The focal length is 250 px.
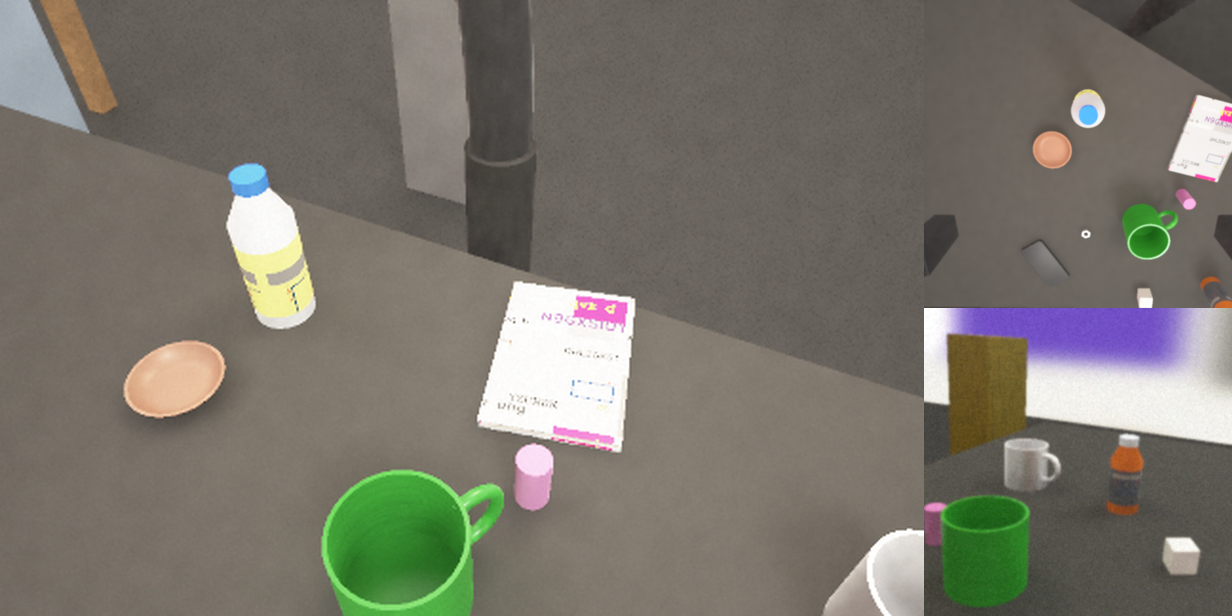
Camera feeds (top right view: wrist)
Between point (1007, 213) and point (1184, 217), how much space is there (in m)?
0.441

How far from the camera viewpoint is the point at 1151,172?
57.5 cm

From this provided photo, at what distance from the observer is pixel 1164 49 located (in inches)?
47.59

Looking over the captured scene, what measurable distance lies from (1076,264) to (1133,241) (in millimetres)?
176

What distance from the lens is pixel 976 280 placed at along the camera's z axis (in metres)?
0.690

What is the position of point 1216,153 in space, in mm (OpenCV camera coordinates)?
(307, -1, 547)

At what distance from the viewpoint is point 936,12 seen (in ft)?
1.584

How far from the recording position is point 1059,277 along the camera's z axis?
26.35 inches

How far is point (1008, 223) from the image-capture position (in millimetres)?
630

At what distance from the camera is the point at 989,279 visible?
68.8 centimetres

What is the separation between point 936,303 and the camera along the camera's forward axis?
721 mm

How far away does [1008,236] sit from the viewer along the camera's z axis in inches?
25.27

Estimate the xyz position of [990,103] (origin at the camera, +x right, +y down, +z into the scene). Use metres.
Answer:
(-0.187, -0.109, 0.535)

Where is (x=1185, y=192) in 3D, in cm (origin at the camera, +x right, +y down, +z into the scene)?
(24.7, 8.8, 56.9)

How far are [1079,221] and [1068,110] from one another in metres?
0.277

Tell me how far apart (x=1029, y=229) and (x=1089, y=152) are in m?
0.258

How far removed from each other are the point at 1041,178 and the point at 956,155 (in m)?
0.203
